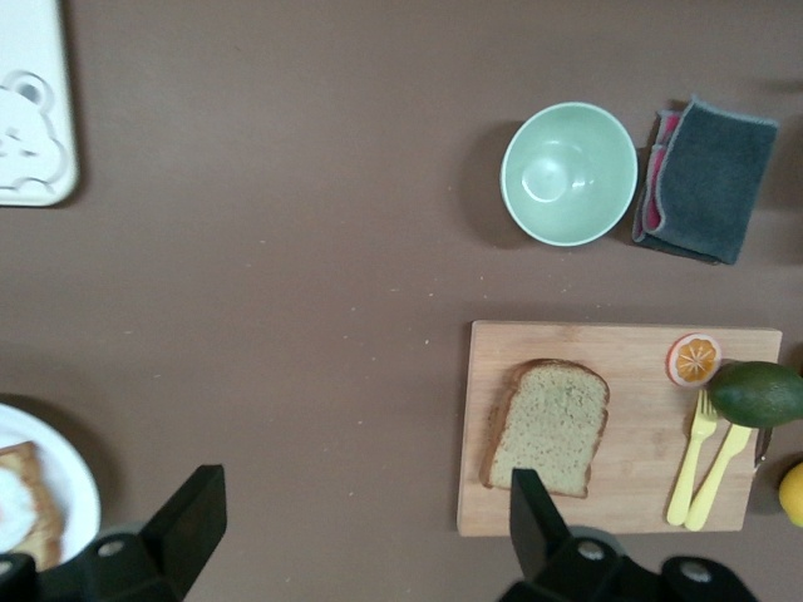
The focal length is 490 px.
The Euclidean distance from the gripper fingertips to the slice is 36.2 centimetres.
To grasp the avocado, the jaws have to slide right.
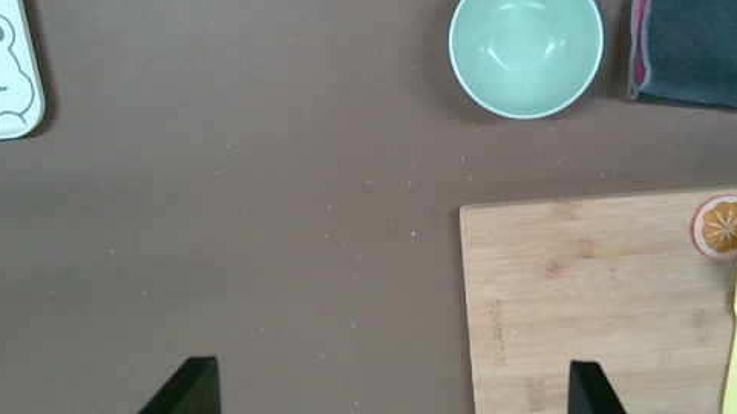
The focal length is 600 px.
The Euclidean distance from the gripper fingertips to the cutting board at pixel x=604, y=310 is 41.6 centimetres.
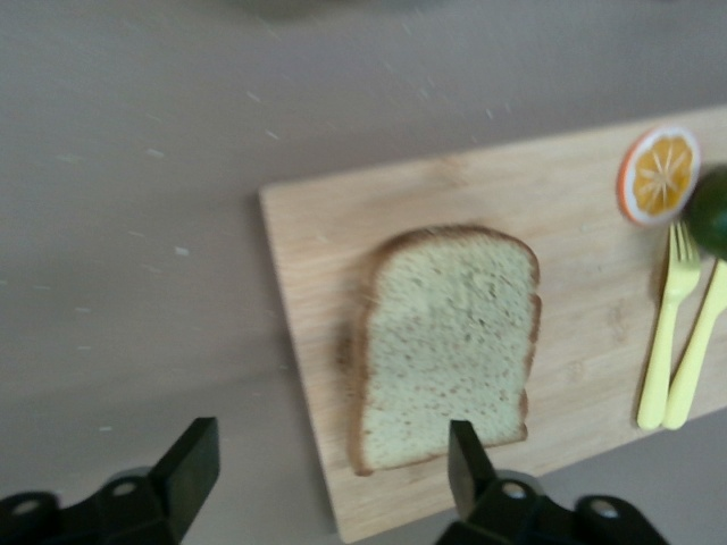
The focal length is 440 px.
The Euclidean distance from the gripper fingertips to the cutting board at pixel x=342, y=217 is 10.7 centimetres.
